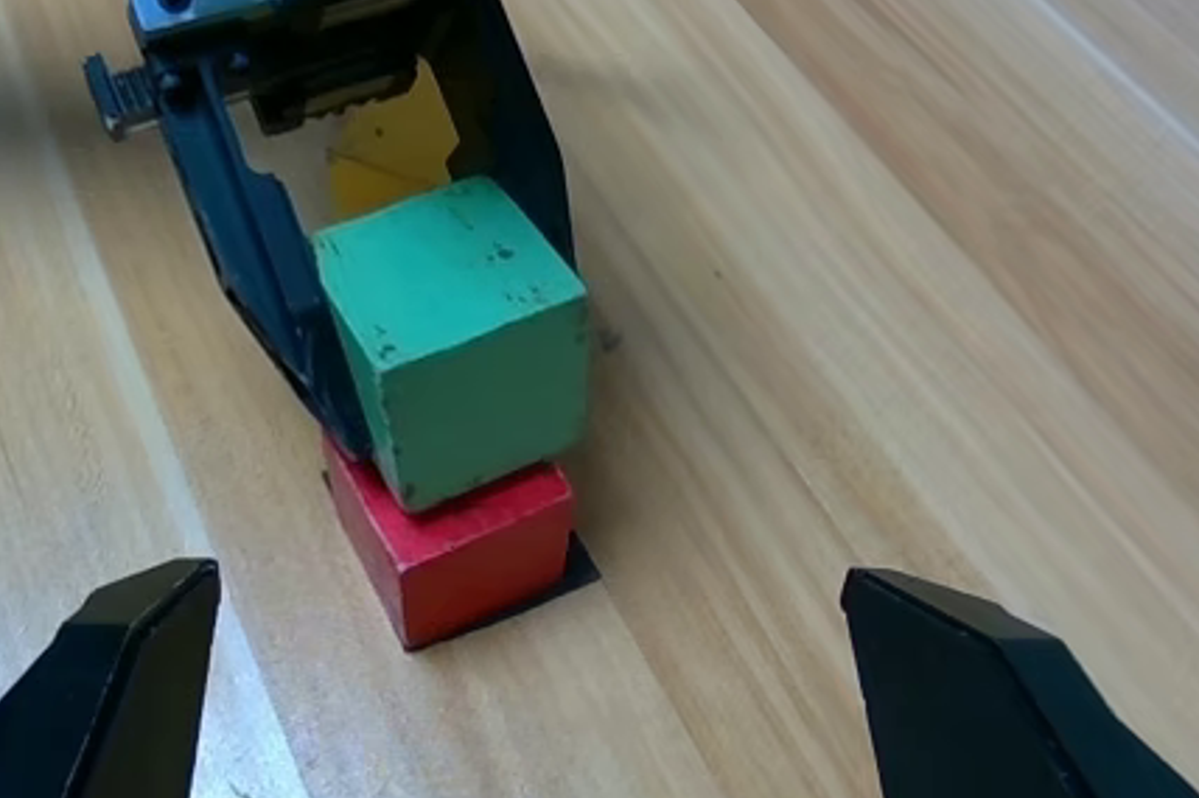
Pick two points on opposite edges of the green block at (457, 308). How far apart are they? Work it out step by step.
Actual size: about 5.5 cm
Opposite edges: (420, 197), (512, 471)
Apparent size = sqrt((512 - 420)^2 + (471 - 197)^2) = 289 px
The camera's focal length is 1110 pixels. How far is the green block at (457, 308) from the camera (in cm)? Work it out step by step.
Distance from the camera = focal length * actual size / apparent size = 1110 * 5.5 / 289 = 21.1 cm
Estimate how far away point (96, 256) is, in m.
0.304
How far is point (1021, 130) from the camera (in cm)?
32.1
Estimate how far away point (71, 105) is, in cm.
33.2
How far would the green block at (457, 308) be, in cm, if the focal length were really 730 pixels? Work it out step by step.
Distance from the camera = focal length * actual size / apparent size = 730 * 5.5 / 289 = 13.9 cm
